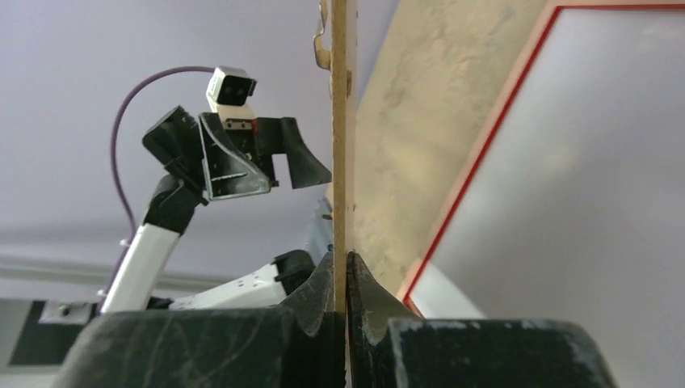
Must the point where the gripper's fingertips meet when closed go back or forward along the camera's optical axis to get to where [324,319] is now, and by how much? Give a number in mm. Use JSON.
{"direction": "back", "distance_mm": 70}

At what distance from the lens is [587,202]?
12.52 inches

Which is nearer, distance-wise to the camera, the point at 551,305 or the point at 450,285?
the point at 551,305

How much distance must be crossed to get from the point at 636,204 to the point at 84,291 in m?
1.083

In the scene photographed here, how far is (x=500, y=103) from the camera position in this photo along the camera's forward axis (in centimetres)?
43.4

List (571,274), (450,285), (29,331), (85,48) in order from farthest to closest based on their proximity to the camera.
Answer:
(29,331) → (85,48) → (450,285) → (571,274)

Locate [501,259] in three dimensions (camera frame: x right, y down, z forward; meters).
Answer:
(0.171, 0.068, 0.392)

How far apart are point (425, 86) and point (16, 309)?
1668 mm

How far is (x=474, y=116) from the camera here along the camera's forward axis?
47.2cm

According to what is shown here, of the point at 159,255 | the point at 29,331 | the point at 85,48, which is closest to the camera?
the point at 159,255

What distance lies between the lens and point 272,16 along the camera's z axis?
706mm

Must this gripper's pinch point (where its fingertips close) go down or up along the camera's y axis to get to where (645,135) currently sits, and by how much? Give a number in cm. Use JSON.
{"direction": "up", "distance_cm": 7.9}

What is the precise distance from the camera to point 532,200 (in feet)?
1.213

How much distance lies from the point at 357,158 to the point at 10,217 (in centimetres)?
75.4

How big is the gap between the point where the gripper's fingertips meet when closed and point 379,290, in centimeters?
5.2

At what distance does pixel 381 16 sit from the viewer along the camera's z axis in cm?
75.4

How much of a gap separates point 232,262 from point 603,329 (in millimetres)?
842

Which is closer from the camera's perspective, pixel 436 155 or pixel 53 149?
pixel 436 155

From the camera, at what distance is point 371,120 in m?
0.755

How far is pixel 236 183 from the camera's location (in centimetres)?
39.1

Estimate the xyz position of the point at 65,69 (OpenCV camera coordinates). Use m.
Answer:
(-0.534, -0.243, 0.651)

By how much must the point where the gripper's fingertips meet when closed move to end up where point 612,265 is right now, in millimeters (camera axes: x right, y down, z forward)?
(223, 30, 143)

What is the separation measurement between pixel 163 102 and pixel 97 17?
0.575 ft

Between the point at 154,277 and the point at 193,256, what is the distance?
1.280 feet

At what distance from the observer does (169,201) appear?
0.479 metres

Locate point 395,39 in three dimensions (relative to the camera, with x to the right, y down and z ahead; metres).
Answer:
(0.096, -0.330, 0.722)

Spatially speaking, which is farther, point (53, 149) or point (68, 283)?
point (68, 283)
